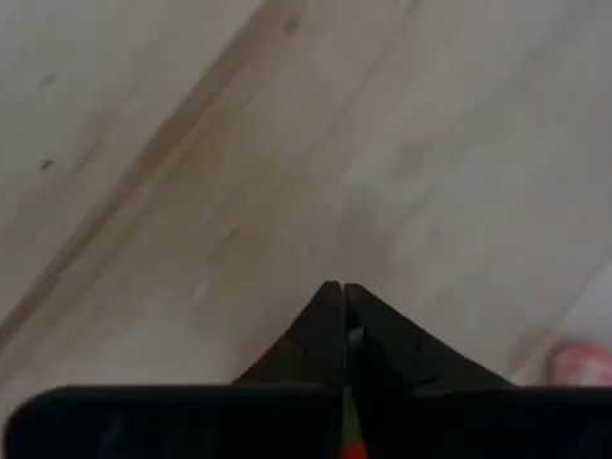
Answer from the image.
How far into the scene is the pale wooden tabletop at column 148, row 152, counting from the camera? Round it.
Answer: About 11 cm.
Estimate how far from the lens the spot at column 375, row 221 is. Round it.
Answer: About 13 cm.
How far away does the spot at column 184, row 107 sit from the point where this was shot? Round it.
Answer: About 11 cm.
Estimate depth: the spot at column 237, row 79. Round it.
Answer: About 11 cm.
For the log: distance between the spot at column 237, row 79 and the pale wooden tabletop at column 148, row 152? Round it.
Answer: About 3 cm.
